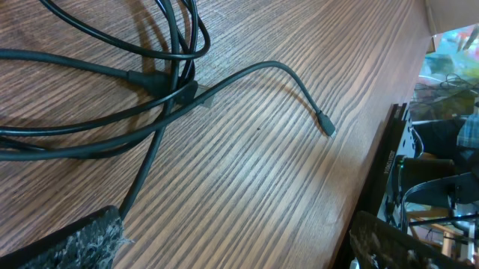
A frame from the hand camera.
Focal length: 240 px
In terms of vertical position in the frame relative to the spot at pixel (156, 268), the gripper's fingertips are further up.
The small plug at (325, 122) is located 0.19 m from the end effector's fingertips.
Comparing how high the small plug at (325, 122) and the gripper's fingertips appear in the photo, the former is higher.
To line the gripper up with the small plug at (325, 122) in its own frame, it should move 0.09 m to the right and 0.03 m down.
